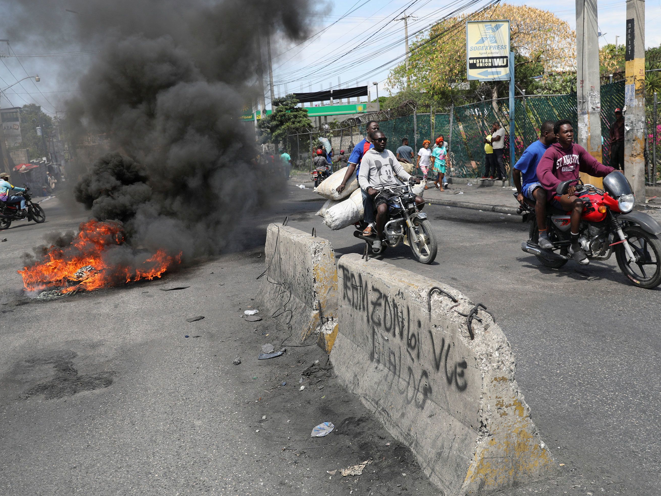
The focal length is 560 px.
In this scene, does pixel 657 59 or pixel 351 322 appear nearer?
pixel 351 322

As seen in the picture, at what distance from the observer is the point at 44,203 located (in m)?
28.9

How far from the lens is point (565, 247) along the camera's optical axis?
6436mm

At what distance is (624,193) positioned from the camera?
5768mm

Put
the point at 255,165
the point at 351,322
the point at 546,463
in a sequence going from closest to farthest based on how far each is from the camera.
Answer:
the point at 546,463 → the point at 351,322 → the point at 255,165

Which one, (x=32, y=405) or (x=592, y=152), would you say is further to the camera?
(x=592, y=152)

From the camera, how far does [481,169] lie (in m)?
18.6

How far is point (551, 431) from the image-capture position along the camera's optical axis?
318cm

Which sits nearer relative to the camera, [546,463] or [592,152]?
[546,463]

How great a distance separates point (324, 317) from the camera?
4.87m

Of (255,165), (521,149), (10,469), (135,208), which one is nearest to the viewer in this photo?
(10,469)

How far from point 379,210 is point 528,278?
83.1 inches

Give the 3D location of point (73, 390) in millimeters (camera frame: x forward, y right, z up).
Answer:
(4380, -2035, -1131)

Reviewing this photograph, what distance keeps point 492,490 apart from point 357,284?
160 cm

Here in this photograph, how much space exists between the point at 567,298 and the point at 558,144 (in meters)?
1.80

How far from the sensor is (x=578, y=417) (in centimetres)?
333

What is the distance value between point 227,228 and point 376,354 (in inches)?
323

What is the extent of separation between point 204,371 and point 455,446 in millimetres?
2548

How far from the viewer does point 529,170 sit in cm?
678

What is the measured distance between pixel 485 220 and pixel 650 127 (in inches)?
165

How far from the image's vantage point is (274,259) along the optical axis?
20.4 feet

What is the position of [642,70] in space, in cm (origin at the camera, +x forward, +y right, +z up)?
(1116, 612, 349)

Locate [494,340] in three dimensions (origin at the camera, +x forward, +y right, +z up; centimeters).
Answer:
(259, 75, -42)
